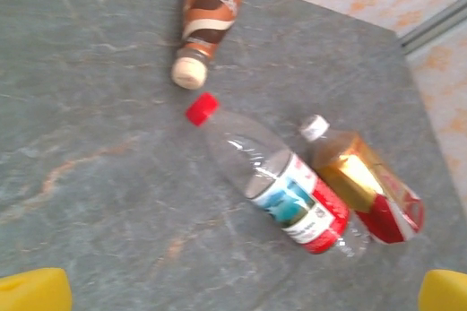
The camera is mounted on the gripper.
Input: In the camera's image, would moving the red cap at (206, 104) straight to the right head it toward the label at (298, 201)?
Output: yes
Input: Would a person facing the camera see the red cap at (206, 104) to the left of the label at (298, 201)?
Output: no
